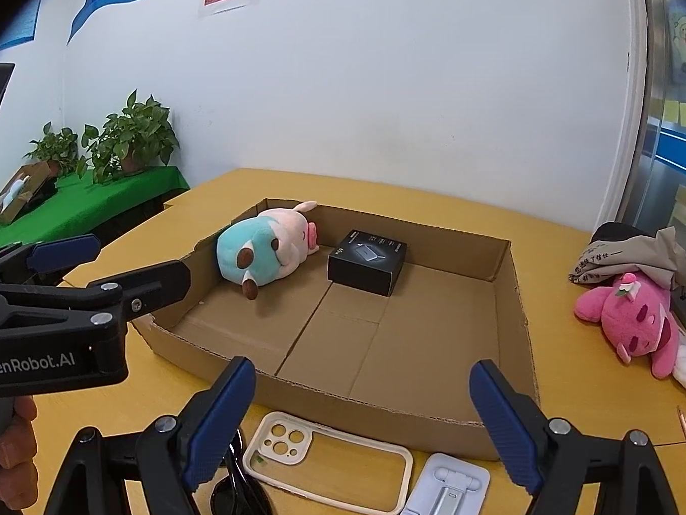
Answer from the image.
true width of the plush toy seen at (263, 249) = 101 millimeters
